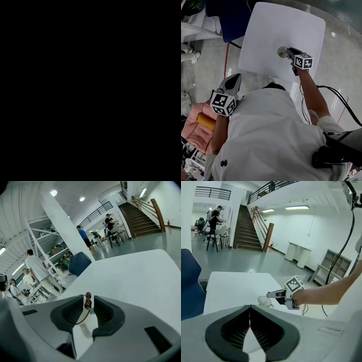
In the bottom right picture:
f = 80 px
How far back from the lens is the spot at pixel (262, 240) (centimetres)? ~381.1 centimetres
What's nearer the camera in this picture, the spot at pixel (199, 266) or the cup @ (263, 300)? the cup @ (263, 300)
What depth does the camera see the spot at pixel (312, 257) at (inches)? ~121.3 inches
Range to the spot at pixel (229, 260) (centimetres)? ~175.5 centimetres
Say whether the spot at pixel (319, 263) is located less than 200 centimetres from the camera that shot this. nope
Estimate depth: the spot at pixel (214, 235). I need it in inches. ~64.3 inches
